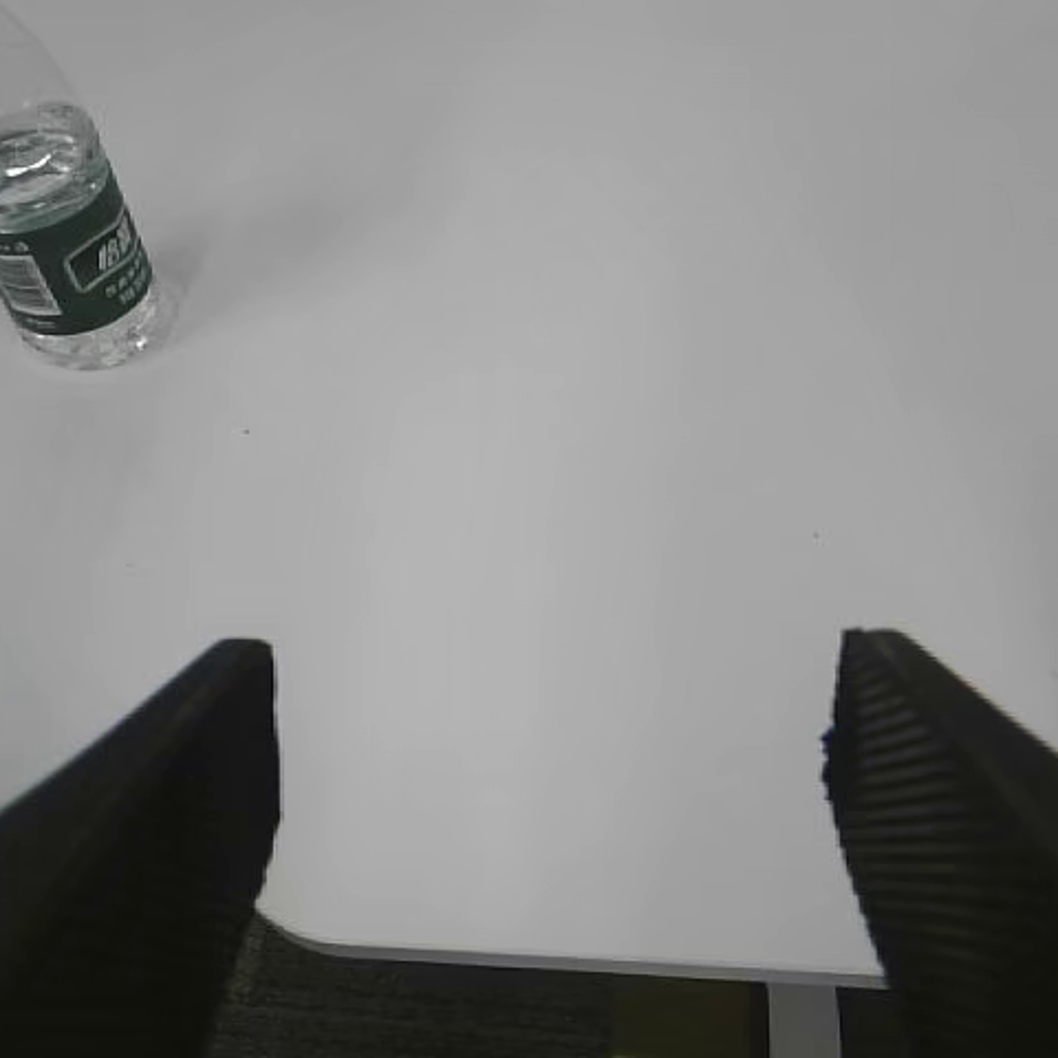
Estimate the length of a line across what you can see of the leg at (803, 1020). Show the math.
Real span: about 2.3 cm
Opposite edges: (770, 1020), (838, 1020)
Span in the image = 838 - 770 = 68 px
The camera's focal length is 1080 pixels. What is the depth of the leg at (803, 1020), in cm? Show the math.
Distance = focal length * real span / span in the image = 1080 * 2.3 / 68 = 36.5 cm
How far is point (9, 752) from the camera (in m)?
0.35
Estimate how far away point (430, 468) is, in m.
0.43
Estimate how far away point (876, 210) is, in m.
0.52
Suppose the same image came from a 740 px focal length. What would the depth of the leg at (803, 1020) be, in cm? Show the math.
Distance = focal length * real span / span in the image = 740 * 2.3 / 68 = 25.0 cm
